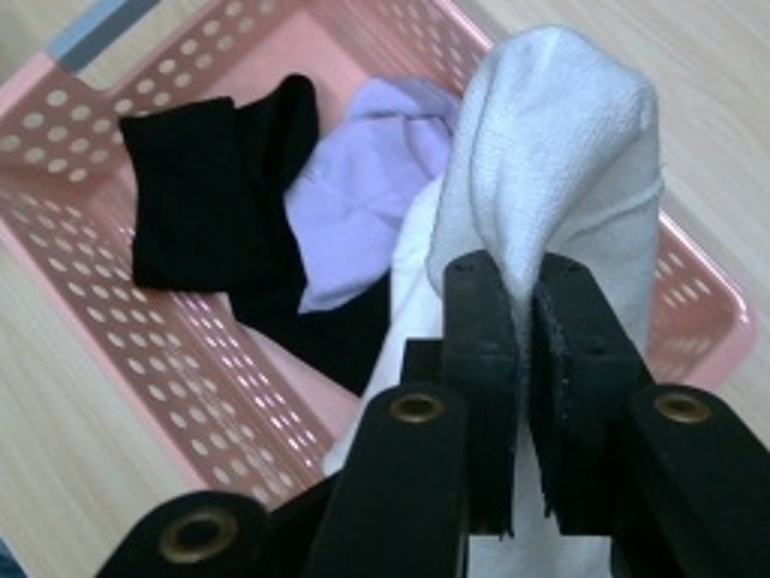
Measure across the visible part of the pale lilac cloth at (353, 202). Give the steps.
Real span ≈ 12.5 cm
Edges: (305, 287), (424, 81)
Span in the image = √((424 - 305)² + (287 - 81)²) = 238 px
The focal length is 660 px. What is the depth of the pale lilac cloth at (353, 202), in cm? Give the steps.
Depth = focal length · real span / span in the image = 660 · 12.5 / 238 = 34.7 cm
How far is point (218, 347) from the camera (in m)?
0.342
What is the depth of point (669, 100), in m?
0.343
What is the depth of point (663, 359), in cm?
28.8
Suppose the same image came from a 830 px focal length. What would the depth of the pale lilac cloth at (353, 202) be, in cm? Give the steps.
Depth = focal length · real span / span in the image = 830 · 12.5 / 238 = 43.6 cm
